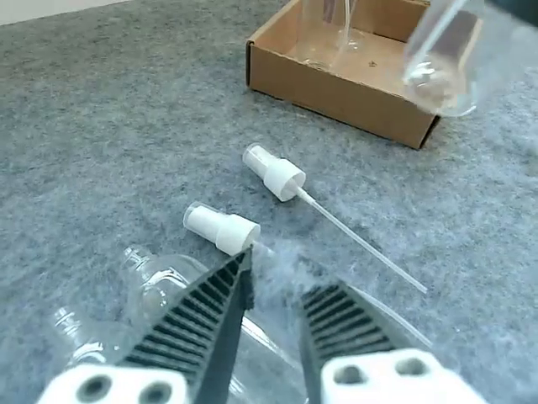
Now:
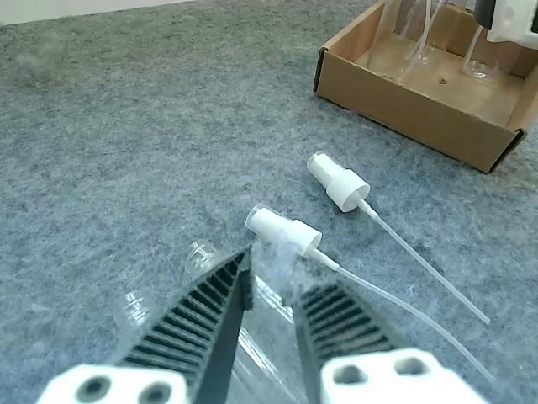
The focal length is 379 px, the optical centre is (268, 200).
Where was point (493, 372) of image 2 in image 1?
[432, 338]
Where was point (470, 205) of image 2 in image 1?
[403, 182]
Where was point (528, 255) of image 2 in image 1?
[459, 223]
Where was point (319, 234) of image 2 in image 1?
[257, 225]
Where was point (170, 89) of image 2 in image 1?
[99, 95]
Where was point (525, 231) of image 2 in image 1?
[457, 200]
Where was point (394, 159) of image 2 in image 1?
[329, 144]
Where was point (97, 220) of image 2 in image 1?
[26, 238]
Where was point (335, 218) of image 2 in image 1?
[275, 208]
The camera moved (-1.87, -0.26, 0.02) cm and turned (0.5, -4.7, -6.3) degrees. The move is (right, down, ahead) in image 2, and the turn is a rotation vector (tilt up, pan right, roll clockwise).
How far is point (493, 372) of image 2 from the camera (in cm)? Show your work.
In image 1: (432, 338)
Lens distortion: small
With the camera's turn undone = (432, 338) rotated by (-0.5, 4.7, 6.3) degrees = (454, 367)
Shift in x = 454 - 493 = -39 px
Pixels from centre = 454 - 268 = 186 px
Depth = (focal length · move right - pixels from centre · move ahead) / shift = (379 · (-1.87) - 186 · 0.02) / (-39) = (-708.73 - 3.72) / (-39) = -712.45 / (-39) = 18.3 cm
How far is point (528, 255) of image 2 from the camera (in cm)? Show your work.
In image 1: (459, 223)
Lens distortion: small
With the camera's turn undone = (459, 223) rotated by (-0.5, 4.7, 6.3) degrees = (496, 251)
Shift in x = 496 - 528 = -32 px
Pixels from centre = 496 - 268 = 228 px
Depth = (focal length · move right - pixels from centre · move ahead) / shift = (379 · (-1.87) - 228 · 0.02) / (-32) = (-708.73 - 4.56) / (-32) = -713.29 / (-32) = 22.3 cm
